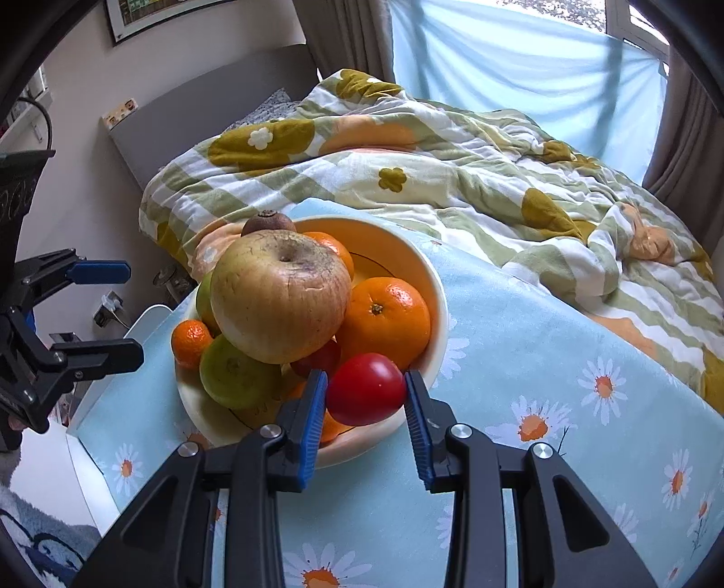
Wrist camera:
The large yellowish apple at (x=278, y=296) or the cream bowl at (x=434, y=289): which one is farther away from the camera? the cream bowl
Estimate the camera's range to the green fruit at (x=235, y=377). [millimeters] ~145 millimeters
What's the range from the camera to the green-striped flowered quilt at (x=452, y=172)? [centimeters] ~54.8 centimeters
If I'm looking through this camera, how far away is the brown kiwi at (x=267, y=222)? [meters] ~0.199 meters
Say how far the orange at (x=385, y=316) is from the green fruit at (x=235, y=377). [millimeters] ~92 millimeters
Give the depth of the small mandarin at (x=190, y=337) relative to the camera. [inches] ~6.3 inches
